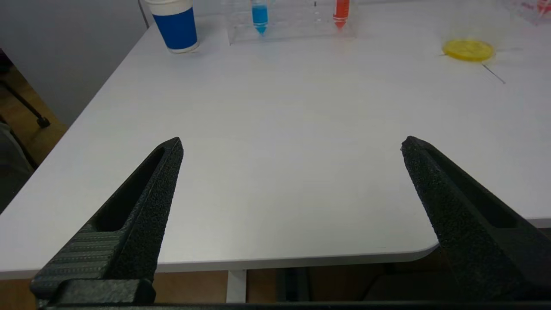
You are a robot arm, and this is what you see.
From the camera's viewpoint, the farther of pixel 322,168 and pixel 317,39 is pixel 317,39.
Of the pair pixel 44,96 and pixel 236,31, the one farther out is pixel 44,96.
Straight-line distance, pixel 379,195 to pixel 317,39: 0.341 m.
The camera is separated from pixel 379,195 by 0.285 m.
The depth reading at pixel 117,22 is 0.690 m.
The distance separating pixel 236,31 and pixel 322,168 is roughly 0.375 m.
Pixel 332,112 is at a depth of 0.382 m.
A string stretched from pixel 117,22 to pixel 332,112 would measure 0.625 m.
